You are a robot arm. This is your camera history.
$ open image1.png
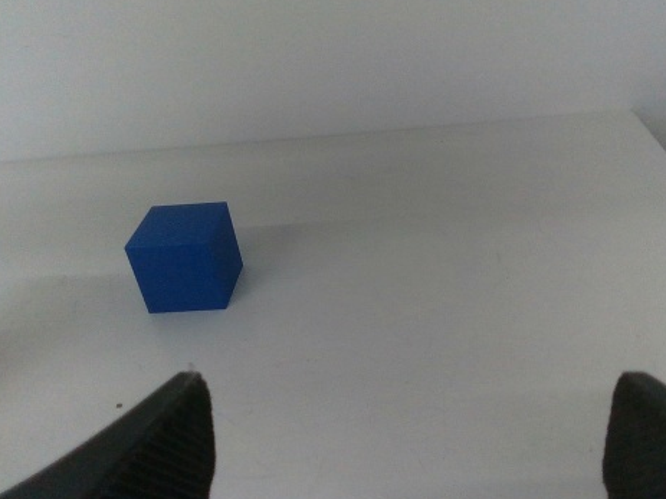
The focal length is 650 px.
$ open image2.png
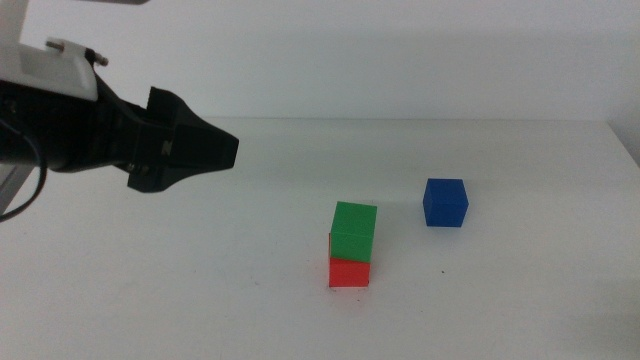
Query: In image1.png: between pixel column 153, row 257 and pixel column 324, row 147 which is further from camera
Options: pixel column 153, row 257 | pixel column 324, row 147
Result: pixel column 324, row 147
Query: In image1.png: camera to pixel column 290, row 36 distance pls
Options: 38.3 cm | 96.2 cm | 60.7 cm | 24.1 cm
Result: 60.7 cm
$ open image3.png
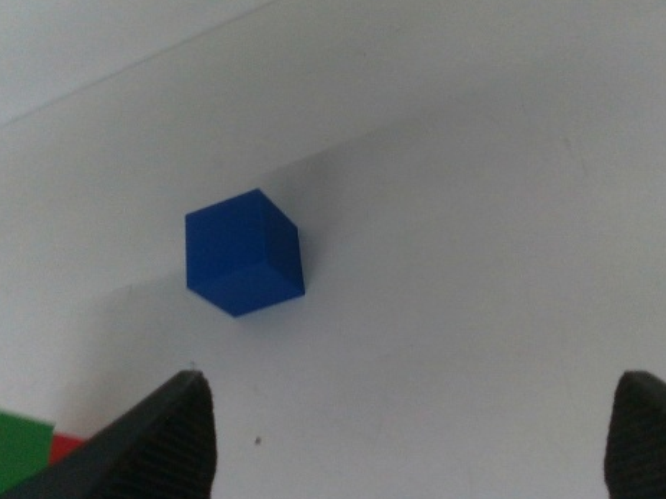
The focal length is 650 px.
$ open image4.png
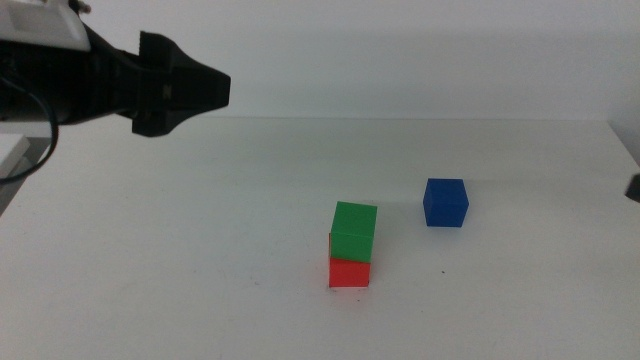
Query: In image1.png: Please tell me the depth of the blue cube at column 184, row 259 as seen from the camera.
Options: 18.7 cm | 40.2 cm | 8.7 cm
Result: 40.2 cm
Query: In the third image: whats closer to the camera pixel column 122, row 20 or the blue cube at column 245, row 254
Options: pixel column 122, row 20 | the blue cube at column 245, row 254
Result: the blue cube at column 245, row 254
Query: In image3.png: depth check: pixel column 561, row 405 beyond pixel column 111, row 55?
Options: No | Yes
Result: No
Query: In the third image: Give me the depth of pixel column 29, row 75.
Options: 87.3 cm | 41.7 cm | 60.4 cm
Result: 60.4 cm
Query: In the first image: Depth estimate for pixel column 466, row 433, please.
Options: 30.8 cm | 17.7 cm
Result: 30.8 cm
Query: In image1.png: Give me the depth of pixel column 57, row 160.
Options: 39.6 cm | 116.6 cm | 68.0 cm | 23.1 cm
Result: 68.0 cm
